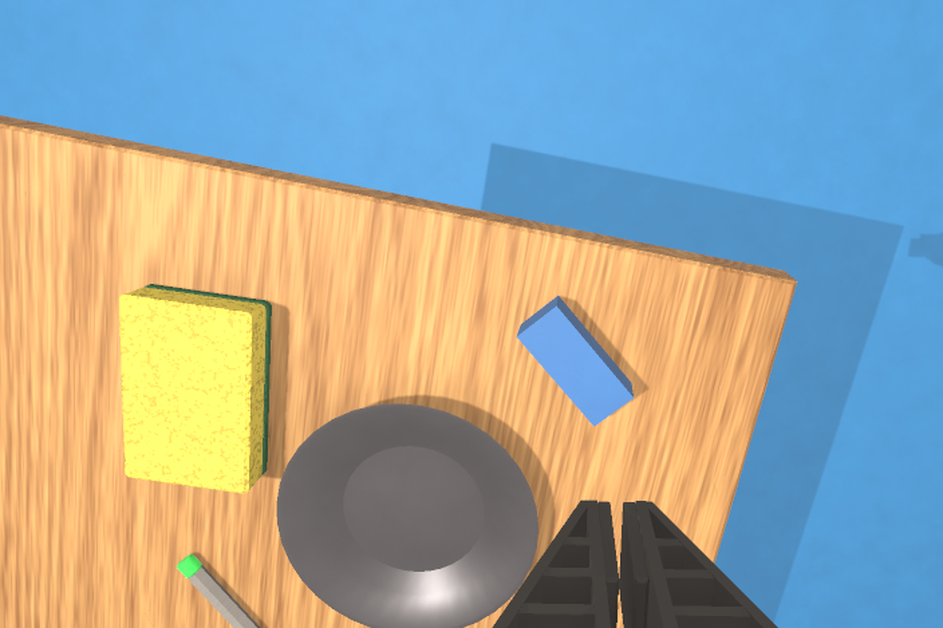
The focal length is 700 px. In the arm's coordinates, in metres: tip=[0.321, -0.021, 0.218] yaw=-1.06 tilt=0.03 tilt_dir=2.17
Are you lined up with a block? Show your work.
Block: pixel (575, 360)
Spot straight below the gripper: (597, 252)
Error right in the picture ≈ -0.010 m
Error up in the picture ≈ -0.053 m
Picture right, in the arm's axes = (cos(yaw), sin(yaw)) = (cos(-1.06), sin(-1.06)) = (0.489, -0.872)
Picture up, in the arm's axes = (-sin(yaw), cos(yaw)) = (0.872, 0.489)
Move = error right * picture right + error up * picture up = -0.010 * (0.489, -0.872) + (-0.053) * (0.872, 0.489) = (-0.051, -0.017) m
Goal = tip + move = (0.321, -0.021) + (-0.051, -0.017) = (0.270, -0.038) m
Length of the move = sqrt((-0.051)^2 + (-0.017)^2) = 0.054 m
Lined up (within 0.02 m)? 0.054 >= 0.02, so no
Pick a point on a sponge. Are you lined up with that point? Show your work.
Sponge: pixel (194, 387)
Spot straight below the gripper: (597, 252)
Error right in the picture ≈ -0.208 m
Error up in the picture ≈ -0.073 m
Picture right, in the arm's axes = (cos(yaw), sin(yaw)) = (cos(-1.06), sin(-1.06)) = (0.489, -0.872)
Picture up, in the arm's axes = (-sin(yaw), cos(yaw)) = (0.872, 0.489)
Move = error right * picture right + error up * picture up = -0.208 * (0.489, -0.872) + (-0.073) * (0.872, 0.489) = (-0.165, 0.146) m
Goal = tip + move = (0.321, -0.021) + (-0.165, 0.146) = (0.156, 0.125) m
Length of the move = sqrt((-0.165)^2 + 0.146^2) = 0.220 m
Lined up (within 0.02 m)? 0.220 >= 0.02, so no
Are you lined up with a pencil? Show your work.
Pencil: pixel (214, 593)
Spot straight below the gripper: (597, 252)
Error right in the picture ≈ -0.223 m
Error up in the picture ≈ -0.213 m
Picture right, in the arm's axes = (cos(yaw), sin(yaw)) = (cos(-1.06), sin(-1.06)) = (0.489, -0.872)
Picture up, in the arm's axes = (-sin(yaw), cos(yaw)) = (0.872, 0.489)
Move = error right * picture right + error up * picture up = -0.223 * (0.489, -0.872) + (-0.213) * (0.872, 0.489) = (-0.295, 0.090) m
Goal = tip + move = (0.321, -0.021) + (-0.295, 0.090) = (0.026, 0.069) m
Length of the move = sqrt((-0.295)^2 + 0.090^2) = 0.308 m
Lined up (within 0.02 m)? 0.308 >= 0.02, so no
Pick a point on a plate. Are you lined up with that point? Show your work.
Plate: pixel (407, 518)
Spot straight below the gripper: (597, 252)
Error right in the picture ≈ -0.106 m
Error up in the picture ≈ -0.161 m
Picture right, in the arm's axes = (cos(yaw), sin(yaw)) = (cos(-1.06), sin(-1.06)) = (0.489, -0.872)
Picture up, in the arm's axes = (-sin(yaw), cos(yaw)) = (0.872, 0.489)
Move = error right * picture right + error up * picture up = -0.106 * (0.489, -0.872) + (-0.161) * (0.872, 0.489) = (-0.192, 0.014) m
Goal = tip + move = (0.321, -0.021) + (-0.192, 0.014) = (0.129, -0.007) m
Length of the move = sqrt((-0.192)^2 + 0.014^2) = 0.193 m
Lined up (within 0.02 m)? 0.193 >= 0.02, so no
